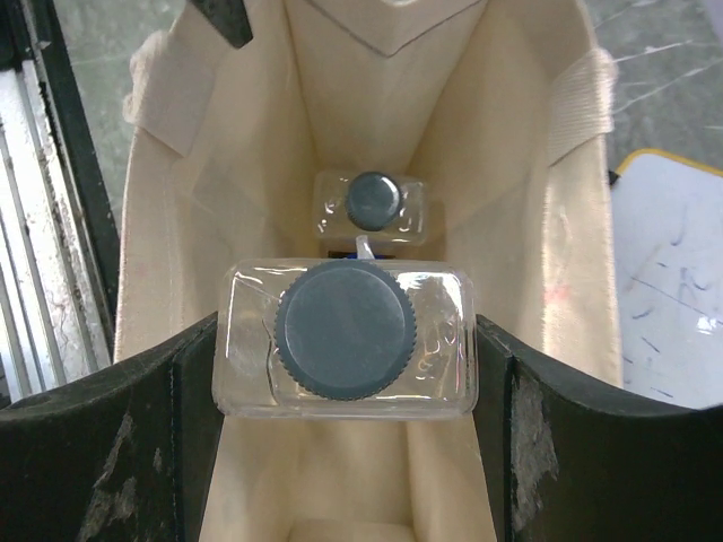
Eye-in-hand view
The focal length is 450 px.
Q: What is the true 3D distance from the spot at (600, 155) to the spot at (687, 286) in m?
A: 0.289
Q: Please determine whether the spot at (490, 182) is closer to the camera than the spot at (451, 337).
A: nope
Q: What depth does the camera see the spot at (36, 323) at in m?
A: 0.405
Q: The spot at (600, 155) closer than the spot at (510, 97)?
A: yep
Q: Is the distance from the camera to the spot at (475, 477) smaller than the distance from the camera to the spot at (687, 286)?
A: yep
